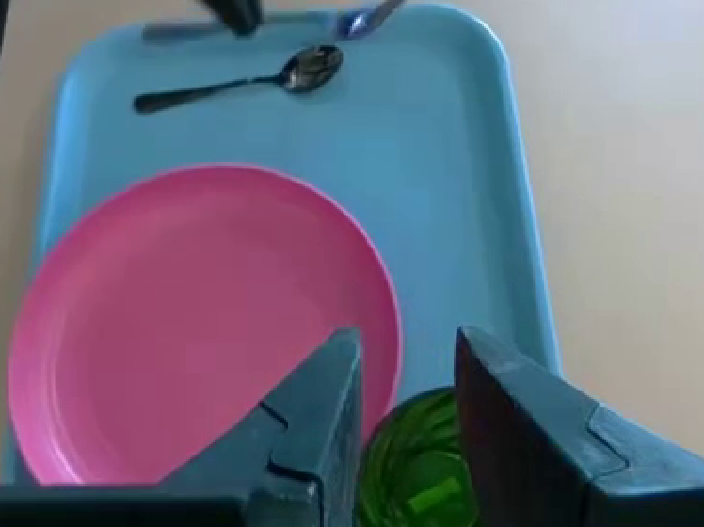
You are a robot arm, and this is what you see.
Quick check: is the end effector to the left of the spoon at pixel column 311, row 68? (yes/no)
No
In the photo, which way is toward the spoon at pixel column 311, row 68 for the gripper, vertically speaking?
Up
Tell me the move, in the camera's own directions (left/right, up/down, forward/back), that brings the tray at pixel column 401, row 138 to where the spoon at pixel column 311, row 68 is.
3 inches left; 2 inches up; 1 inch forward
